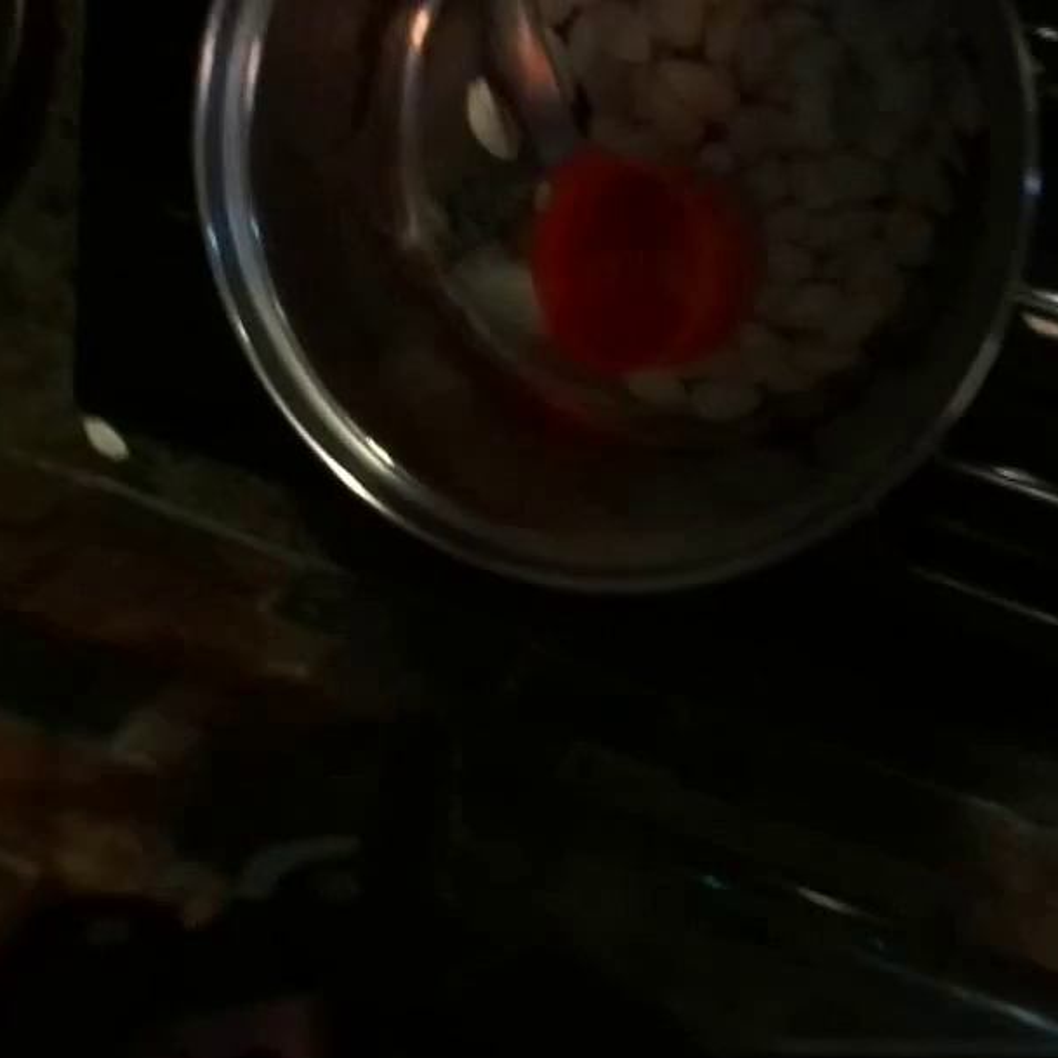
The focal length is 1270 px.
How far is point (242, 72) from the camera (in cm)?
28.5
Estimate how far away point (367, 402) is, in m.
0.328
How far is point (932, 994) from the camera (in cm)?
34.4
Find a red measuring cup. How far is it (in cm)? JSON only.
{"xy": [643, 263], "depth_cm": 32.5}
